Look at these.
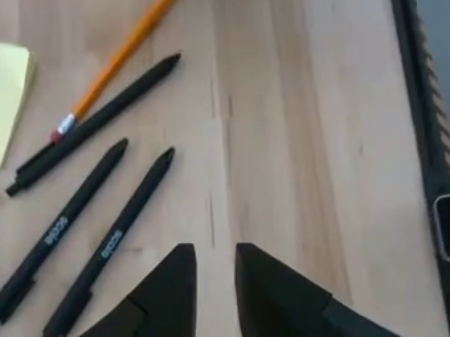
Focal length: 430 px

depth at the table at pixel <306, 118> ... 311 millimetres
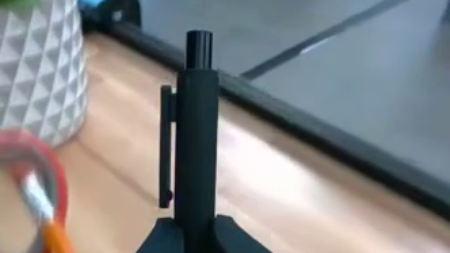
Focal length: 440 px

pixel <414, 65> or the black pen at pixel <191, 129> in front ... the black pen at pixel <191, 129>
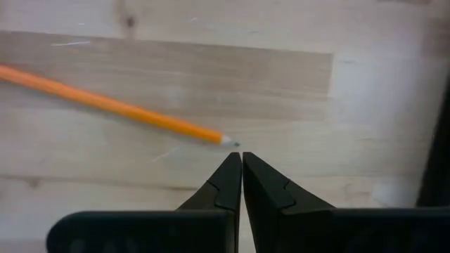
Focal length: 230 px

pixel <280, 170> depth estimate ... 160 millimetres
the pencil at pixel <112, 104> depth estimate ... 140 millimetres
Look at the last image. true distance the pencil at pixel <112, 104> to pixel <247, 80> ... 84 millimetres
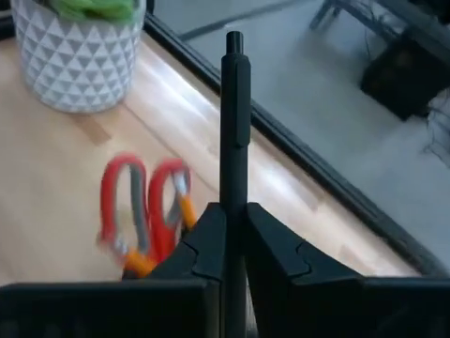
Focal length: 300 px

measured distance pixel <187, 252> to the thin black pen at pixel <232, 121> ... 53 millimetres
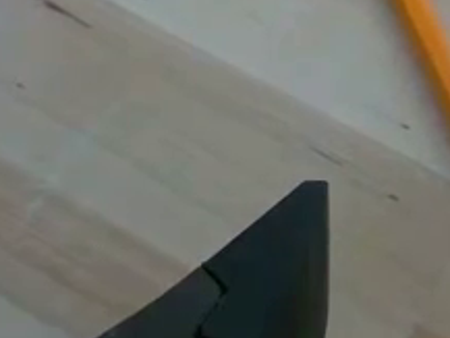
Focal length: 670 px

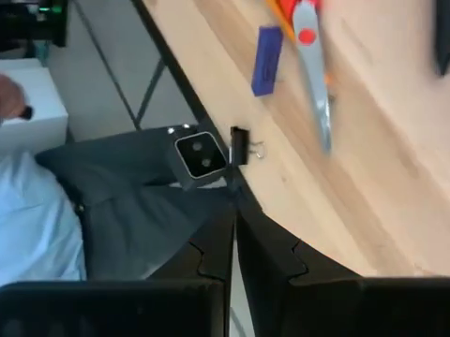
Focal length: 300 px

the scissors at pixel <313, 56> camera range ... 211 millimetres
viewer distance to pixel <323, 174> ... 233 millimetres
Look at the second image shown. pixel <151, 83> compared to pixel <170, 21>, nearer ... pixel <151, 83>
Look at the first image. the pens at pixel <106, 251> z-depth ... 248 millimetres
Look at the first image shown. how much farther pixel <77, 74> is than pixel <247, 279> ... 191 millimetres
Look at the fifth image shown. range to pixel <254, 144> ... 157 millimetres
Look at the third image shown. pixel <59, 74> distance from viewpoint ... 135 millimetres
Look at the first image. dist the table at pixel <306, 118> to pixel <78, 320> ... 202 millimetres
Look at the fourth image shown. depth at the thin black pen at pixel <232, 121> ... 108 millimetres
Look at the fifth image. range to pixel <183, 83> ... 162 millimetres
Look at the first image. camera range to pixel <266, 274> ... 86 millimetres
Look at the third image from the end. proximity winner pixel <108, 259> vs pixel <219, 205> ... pixel <219, 205>
